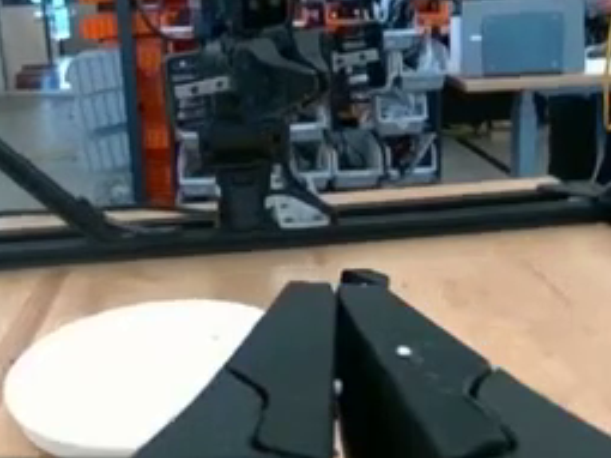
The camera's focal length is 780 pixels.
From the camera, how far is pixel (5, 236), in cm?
81.9 centimetres from the camera.

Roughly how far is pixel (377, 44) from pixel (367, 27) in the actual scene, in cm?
Estimated: 6.2 centimetres.

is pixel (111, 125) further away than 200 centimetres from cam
Yes

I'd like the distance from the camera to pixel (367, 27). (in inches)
Estimated at 97.1 inches.

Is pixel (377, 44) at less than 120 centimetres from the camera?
No

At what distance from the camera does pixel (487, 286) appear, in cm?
I'd estimate 68.5 centimetres.

